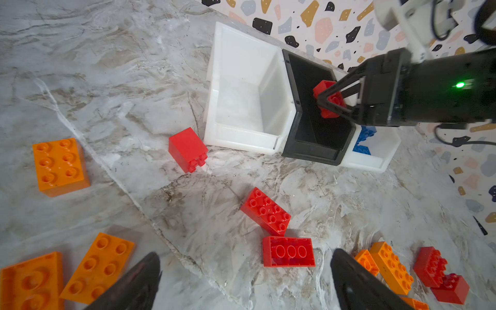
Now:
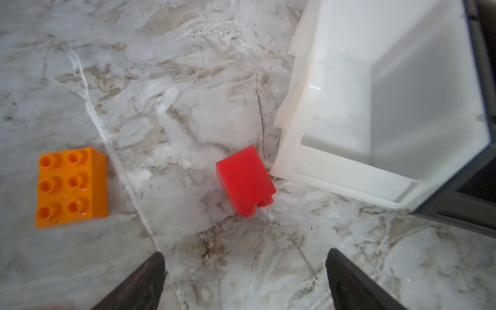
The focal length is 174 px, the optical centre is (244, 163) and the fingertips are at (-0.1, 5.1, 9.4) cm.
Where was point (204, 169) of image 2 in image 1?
[159, 150]
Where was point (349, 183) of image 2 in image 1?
[247, 142]
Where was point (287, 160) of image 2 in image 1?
[210, 132]
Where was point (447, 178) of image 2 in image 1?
[288, 131]
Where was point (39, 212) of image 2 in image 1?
[41, 179]
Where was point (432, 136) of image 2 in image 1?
[280, 114]
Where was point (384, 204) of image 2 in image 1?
[268, 151]
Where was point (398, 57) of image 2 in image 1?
[266, 81]
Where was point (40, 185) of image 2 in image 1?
[39, 162]
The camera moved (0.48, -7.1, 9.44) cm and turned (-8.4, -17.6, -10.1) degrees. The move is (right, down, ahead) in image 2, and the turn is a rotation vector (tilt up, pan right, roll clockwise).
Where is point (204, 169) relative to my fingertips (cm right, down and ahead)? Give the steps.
Match in image 1: (159, 150)
Lens distortion: small
Without the rotation = (159, 150) rotated by (8.4, 17.6, 10.1) degrees = (222, 117)
Disparity in y = 117 - 169 = -52 px
Pixels from centre = 117 - 163 = -46 px
Depth = (focal length * move down - pixels from centre * move ahead) / disparity = (174 * (-7.1) - (-46) * 9.44) / (-52) = (-1235.4 - (-434.24)) / (-52) = -801.16 / (-52) = 15.4 cm
Right of the camera = (x - centre x) * depth / focal length = (204 - 244) * 15.4 / 174 = -3.5 cm
Down from the camera = (y - centre y) * depth / focal length = (169 - 163) * 15.4 / 174 = 0.5 cm
Offset = (right, down, depth) - fingertips = (-3.5, 0.5, 15.4) - (-0.1, 5.1, 9.4) = (-3.4, -4.6, 6.0) cm
Between the fingers? no
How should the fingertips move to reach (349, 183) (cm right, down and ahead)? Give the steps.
Match in image 1: (247, 142)
Lens distortion: small
Without the rotation = (247, 142) rotated by (8.4, 17.6, 10.1) degrees = (310, 119)
Disparity in y = 119 - 183 = -64 px
Pixels from centre = 119 - 163 = -44 px
Depth = (focal length * move down - pixels from centre * move ahead) / disparity = (174 * (-7.1) - (-44) * 9.44) / (-64) = (-1235.4 - (-415.36)) / (-64) = -820.04 / (-64) = 12.8 cm
Right of the camera = (x - centre x) * depth / focal length = (349 - 244) * 12.8 / 174 = 7.7 cm
Down from the camera = (y - centre y) * depth / focal length = (183 - 163) * 12.8 / 174 = 1.5 cm
Offset = (right, down, depth) - fingertips = (7.7, 1.5, 12.8) - (-0.1, 5.1, 9.4) = (7.8, -3.6, 3.4) cm
Between the fingers? no
